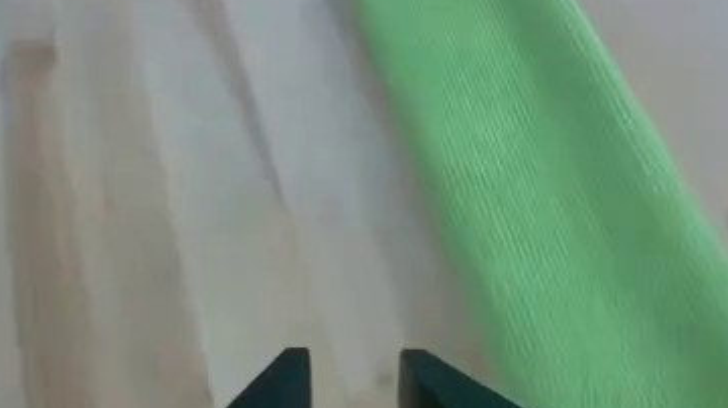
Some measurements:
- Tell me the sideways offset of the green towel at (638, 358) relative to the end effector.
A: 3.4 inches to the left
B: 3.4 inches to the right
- B
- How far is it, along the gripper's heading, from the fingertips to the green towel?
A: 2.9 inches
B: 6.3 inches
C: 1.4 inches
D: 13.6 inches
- A
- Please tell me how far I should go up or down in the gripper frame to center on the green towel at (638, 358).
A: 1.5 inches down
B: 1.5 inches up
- A
